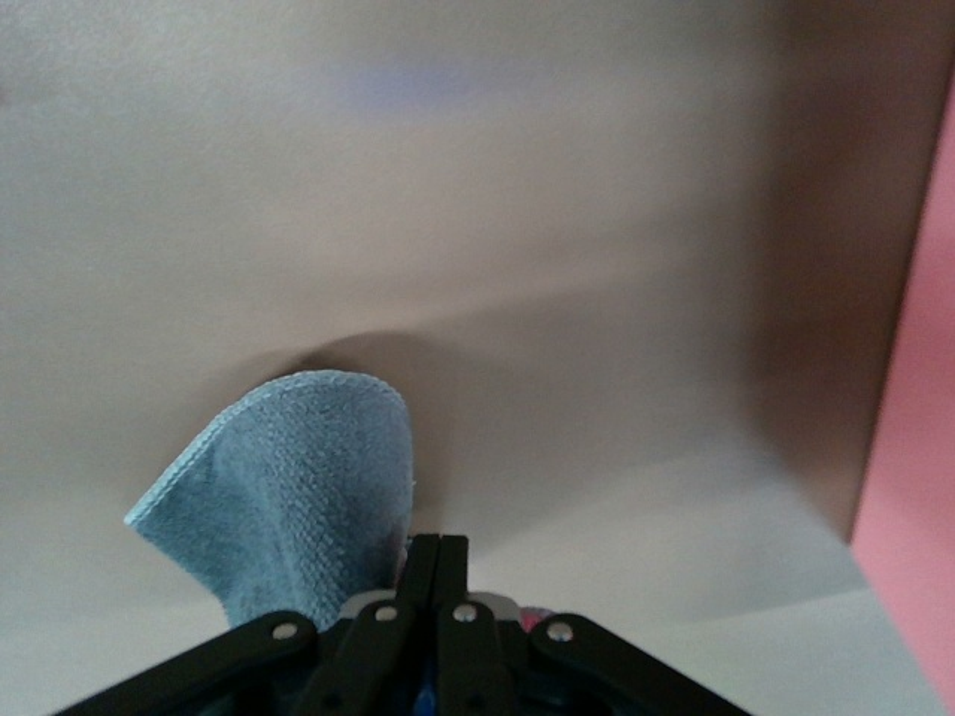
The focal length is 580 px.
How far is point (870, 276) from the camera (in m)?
0.209
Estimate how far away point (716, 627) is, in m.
0.332
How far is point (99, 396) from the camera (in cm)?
20.7
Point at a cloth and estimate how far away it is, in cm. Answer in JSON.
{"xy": [291, 484], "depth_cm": 17.0}
